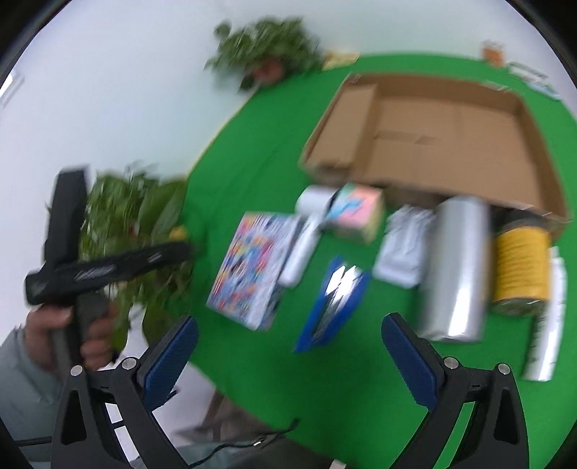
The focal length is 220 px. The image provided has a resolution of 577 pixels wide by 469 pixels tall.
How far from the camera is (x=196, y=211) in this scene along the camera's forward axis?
656 mm

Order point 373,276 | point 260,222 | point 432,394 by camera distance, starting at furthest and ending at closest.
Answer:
point 260,222 > point 373,276 > point 432,394

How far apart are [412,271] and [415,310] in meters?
0.054

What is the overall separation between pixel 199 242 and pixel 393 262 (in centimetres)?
49.5

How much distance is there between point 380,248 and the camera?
1.018ft

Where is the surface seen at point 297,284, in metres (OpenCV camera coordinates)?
(0.012, 0.061, 0.368)

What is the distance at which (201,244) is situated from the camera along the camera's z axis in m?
0.573

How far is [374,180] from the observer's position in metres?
0.302

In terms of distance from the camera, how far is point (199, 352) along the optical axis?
442 millimetres

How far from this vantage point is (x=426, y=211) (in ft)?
0.924

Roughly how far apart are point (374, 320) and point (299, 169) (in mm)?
338

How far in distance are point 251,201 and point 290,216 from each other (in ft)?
0.449

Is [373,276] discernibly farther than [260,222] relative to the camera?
No

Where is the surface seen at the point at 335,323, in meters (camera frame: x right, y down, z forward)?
(0.066, 0.110, 0.305)

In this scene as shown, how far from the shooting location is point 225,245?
0.506 meters

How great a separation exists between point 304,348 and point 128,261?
272 millimetres

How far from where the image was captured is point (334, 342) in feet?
0.980

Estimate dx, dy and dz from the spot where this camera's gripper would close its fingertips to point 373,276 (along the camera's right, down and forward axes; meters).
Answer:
(0.119, 0.003, 0.173)

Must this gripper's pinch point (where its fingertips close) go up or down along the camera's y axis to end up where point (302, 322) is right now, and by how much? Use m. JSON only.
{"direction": "down", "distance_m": 0.081}

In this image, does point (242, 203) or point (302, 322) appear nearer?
point (302, 322)

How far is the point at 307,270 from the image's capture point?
36.7 cm

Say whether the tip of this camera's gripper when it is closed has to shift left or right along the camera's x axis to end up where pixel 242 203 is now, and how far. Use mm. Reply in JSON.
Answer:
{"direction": "left", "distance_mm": 117}

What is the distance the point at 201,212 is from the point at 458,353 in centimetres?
69.8

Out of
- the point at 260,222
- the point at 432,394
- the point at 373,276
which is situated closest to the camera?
the point at 432,394

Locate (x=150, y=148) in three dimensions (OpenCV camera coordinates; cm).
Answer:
(-53.8, -38.5, 66.7)

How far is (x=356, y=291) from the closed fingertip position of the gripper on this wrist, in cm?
20.2
